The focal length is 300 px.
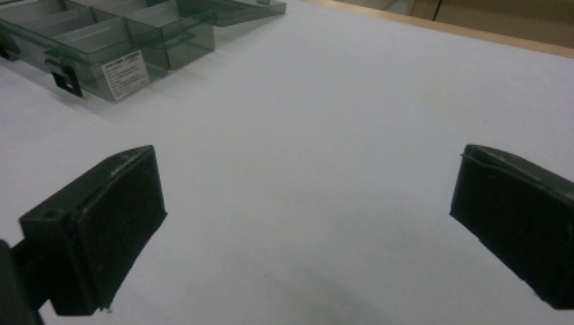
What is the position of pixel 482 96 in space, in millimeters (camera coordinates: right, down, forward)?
(172, -57, 256)

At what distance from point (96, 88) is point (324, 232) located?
20.7cm

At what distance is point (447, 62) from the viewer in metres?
0.30

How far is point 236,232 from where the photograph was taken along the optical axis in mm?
156

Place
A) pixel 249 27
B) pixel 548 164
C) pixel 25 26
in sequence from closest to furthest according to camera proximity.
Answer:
pixel 548 164 → pixel 25 26 → pixel 249 27

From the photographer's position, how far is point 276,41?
33.3 cm

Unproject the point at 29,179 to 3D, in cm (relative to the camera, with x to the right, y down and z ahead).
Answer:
(-15.6, 1.0, 17.7)

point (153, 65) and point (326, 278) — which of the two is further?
point (153, 65)

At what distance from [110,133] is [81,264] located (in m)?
0.18

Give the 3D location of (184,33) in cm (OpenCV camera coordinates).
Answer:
(-9.2, -11.7, 26.5)

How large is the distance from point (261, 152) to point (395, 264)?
0.11 m

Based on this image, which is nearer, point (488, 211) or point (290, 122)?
point (488, 211)

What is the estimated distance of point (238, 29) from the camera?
35.7 cm

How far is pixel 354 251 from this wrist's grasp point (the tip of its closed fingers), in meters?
0.06

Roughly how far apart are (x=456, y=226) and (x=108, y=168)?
0.544ft

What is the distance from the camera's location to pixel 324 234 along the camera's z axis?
155mm

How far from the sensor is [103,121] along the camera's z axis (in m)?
0.22

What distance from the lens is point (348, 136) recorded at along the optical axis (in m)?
0.21

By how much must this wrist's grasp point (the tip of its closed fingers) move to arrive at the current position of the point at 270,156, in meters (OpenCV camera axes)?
(-0.020, -0.010, 0.085)

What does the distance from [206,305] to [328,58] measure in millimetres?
256

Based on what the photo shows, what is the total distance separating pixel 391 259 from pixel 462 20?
1.51 meters

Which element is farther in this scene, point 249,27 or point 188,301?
point 249,27

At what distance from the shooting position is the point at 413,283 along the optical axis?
0.450 ft

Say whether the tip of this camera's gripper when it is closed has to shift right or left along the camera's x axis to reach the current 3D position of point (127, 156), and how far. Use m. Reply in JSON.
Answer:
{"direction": "left", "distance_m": 0.050}

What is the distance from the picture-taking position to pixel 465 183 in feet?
0.26

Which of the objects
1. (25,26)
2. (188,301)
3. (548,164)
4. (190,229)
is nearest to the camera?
(188,301)

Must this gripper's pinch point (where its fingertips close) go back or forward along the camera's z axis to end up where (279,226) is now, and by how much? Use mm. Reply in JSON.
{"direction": "forward", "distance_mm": 46}
